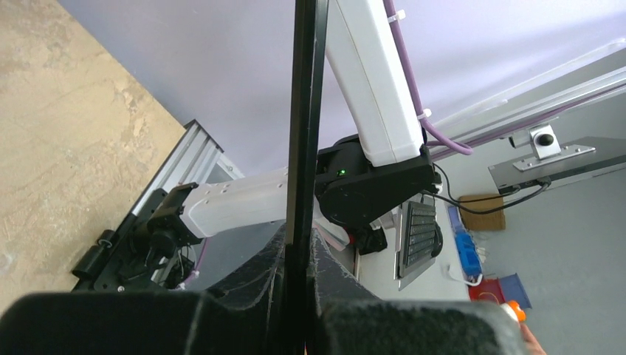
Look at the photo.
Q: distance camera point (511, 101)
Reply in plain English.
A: 62.1 centimetres or so.
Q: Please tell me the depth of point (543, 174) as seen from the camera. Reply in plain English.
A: Roughly 50.0 centimetres from the viewpoint.
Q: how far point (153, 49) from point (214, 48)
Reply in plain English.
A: Looks like 11.8 centimetres.
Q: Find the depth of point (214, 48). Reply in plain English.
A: Depth: 59.8 centimetres.
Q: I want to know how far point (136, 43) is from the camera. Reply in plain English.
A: 59.5 centimetres from the camera.
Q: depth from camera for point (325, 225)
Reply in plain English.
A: Point (325, 225) sits about 94.9 centimetres away.
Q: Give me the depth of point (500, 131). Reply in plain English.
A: I'd say 60.0 centimetres.
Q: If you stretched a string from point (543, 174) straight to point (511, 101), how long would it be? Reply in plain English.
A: Estimated: 19.1 centimetres.
